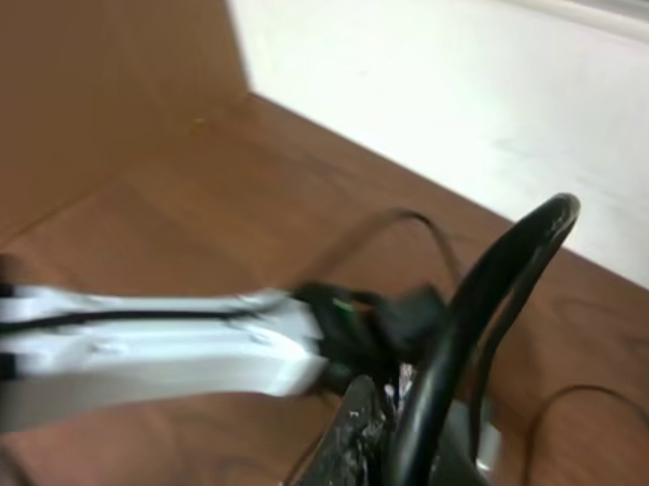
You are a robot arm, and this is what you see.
Between pixel [329, 346] and pixel [437, 426], the one closer to the camera is pixel [437, 426].
Judging by eye, pixel [383, 261] is 797 millimetres from the camera.
Seen from the camera, pixel [387, 154] lies at a depth of 946 millimetres.
